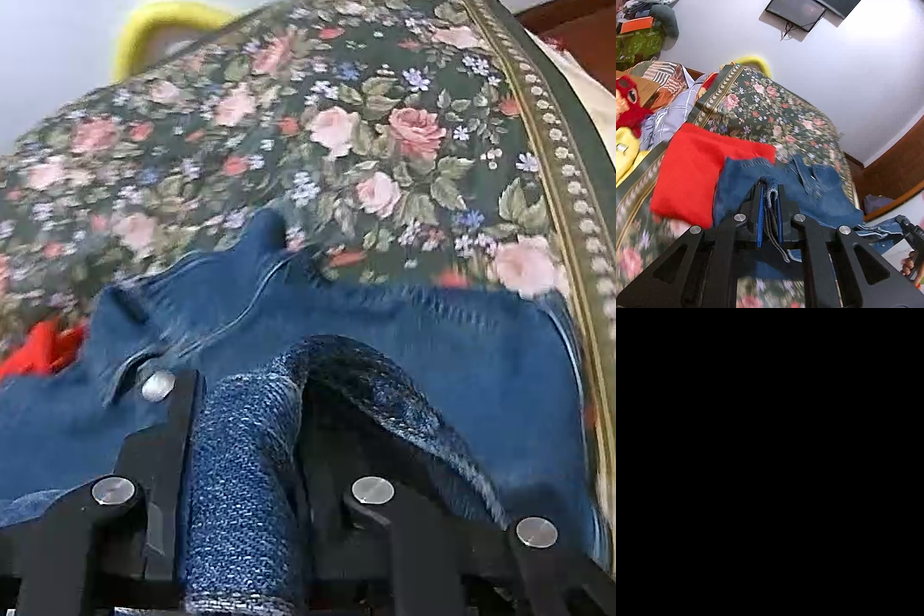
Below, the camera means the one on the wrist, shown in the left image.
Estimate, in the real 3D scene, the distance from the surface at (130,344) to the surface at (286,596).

33.0 centimeters

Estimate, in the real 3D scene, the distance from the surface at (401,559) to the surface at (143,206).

55.3 centimeters

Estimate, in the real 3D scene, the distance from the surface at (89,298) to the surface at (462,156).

42.5 centimeters

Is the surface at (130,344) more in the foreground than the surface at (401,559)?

Nope

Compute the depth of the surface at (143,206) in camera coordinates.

56.3 centimeters

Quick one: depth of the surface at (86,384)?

36.5 centimeters

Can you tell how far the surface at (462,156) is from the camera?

42.1 centimeters

